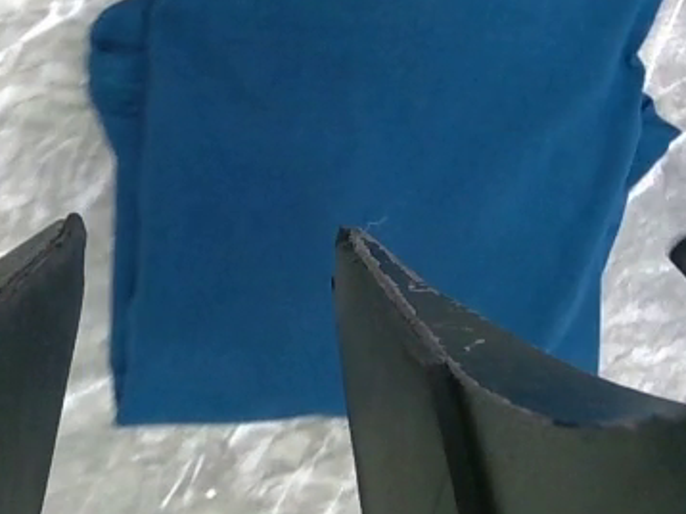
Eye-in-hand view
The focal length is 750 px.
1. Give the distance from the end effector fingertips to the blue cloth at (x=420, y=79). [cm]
18.6
